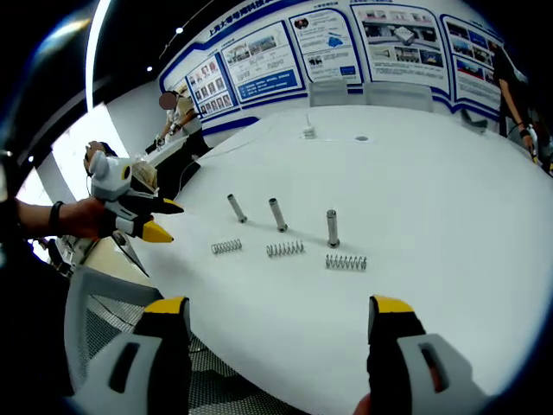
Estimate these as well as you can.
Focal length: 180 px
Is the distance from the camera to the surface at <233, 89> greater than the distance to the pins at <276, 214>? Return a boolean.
True

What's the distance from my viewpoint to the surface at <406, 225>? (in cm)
The camera is 22.3 cm from the surface at <406, 225>.

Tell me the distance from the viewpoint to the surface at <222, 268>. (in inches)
Close to 10.3 in.

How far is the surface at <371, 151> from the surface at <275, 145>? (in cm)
Just about 32.5 cm.

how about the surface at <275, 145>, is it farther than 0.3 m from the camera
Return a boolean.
True

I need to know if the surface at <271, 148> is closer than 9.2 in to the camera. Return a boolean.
False

